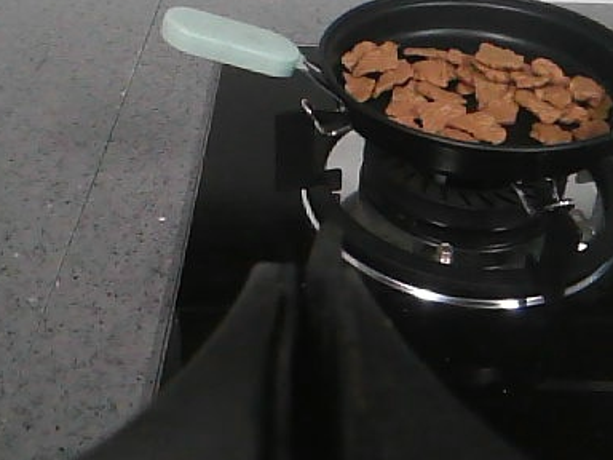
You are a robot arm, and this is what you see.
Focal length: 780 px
* **true length of the pale-green handle (centimeters):** 6.4
